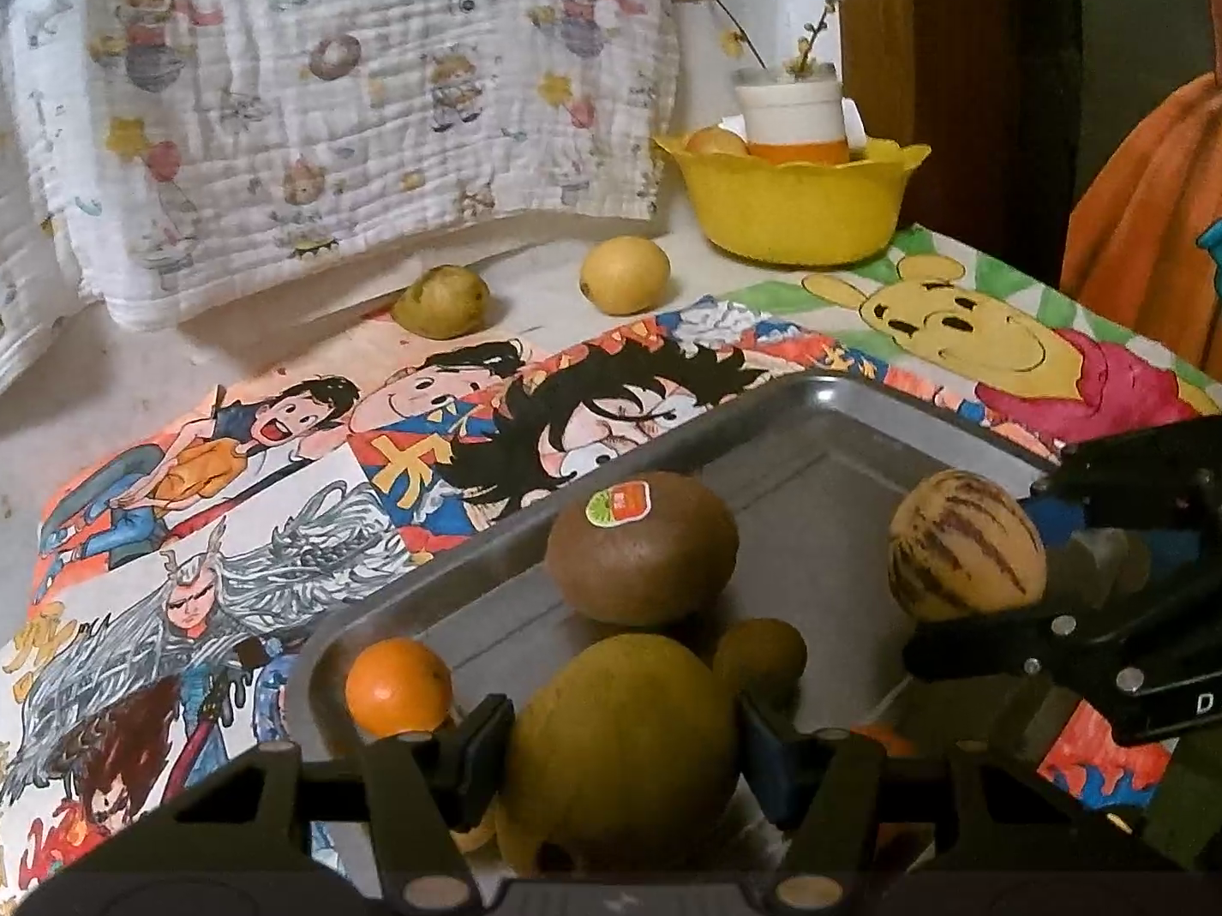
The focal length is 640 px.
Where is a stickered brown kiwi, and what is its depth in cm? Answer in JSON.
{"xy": [641, 547], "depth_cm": 19.5}
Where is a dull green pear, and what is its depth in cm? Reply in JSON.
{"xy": [622, 745], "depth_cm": 12.3}
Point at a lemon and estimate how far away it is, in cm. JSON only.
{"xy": [624, 275], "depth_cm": 39.1}
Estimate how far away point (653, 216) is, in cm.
51.5
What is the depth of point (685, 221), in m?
0.536
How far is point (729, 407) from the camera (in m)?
0.299
